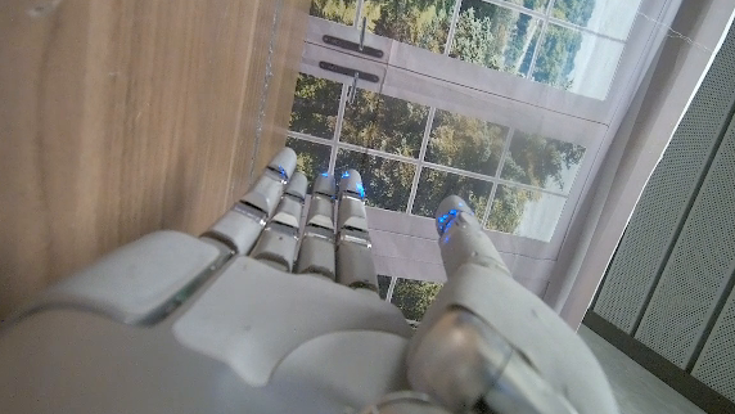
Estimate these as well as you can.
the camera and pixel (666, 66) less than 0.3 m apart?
No.
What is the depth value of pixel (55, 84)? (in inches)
Approximately 3.5 in.
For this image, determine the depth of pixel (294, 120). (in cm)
Approximately 59.7 cm.
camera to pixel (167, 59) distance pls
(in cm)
Approximately 14.4 cm.
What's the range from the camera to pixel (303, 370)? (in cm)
Approximately 5.6 cm.
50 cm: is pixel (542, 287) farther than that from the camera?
Yes.
